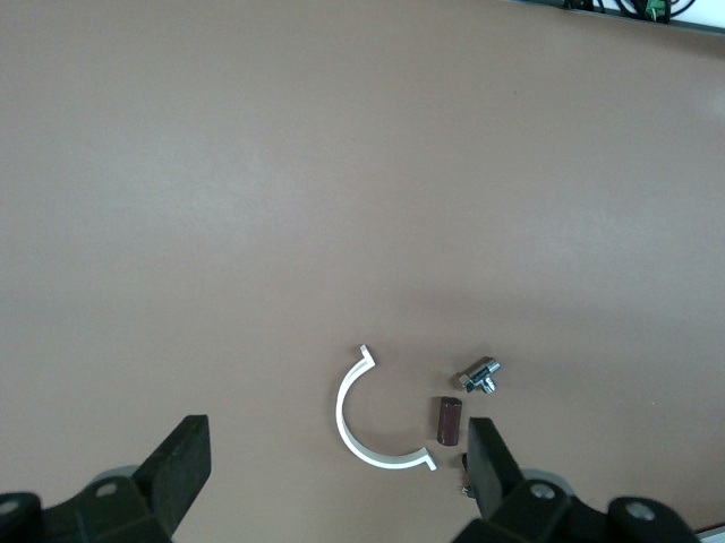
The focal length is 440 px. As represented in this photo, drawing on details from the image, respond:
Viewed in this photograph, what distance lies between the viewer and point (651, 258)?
0.62 metres

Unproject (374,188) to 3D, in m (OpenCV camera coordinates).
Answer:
(0.011, -0.119, 0.593)

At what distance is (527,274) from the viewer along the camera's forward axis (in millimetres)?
612

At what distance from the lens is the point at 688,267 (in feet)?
2.04

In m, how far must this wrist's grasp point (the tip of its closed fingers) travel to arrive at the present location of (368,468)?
0.51

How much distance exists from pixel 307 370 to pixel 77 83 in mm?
485

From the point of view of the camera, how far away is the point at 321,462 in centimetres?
62.4

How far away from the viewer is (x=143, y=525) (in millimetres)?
85

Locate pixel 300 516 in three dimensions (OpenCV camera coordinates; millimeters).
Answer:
(-94, 347, 630)

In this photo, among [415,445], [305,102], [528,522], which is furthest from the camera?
[415,445]

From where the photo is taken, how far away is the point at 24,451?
60.6cm

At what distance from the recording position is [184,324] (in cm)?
59.9

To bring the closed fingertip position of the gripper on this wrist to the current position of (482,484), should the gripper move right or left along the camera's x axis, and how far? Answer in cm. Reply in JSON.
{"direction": "right", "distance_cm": 4.6}

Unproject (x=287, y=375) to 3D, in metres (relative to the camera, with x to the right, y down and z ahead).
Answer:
(-0.110, 0.138, 0.611)

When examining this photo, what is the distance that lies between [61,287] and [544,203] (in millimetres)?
668

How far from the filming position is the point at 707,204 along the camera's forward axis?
0.61 metres

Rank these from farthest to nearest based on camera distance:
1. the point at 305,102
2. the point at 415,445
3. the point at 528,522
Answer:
the point at 415,445 → the point at 305,102 → the point at 528,522

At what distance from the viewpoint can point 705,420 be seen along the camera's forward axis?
644mm

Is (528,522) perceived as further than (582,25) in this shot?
No

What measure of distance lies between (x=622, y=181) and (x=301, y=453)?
1.933 feet

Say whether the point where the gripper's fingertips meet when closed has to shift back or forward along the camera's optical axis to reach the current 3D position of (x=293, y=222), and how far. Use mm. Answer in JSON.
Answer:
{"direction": "forward", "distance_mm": 428}

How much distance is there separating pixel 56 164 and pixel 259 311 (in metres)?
0.33

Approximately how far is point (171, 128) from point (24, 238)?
24.6 cm

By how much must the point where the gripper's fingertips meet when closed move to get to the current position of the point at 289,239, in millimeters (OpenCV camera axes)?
(-93, -112, 430)

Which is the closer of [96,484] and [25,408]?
[96,484]

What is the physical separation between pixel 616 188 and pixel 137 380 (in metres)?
0.72
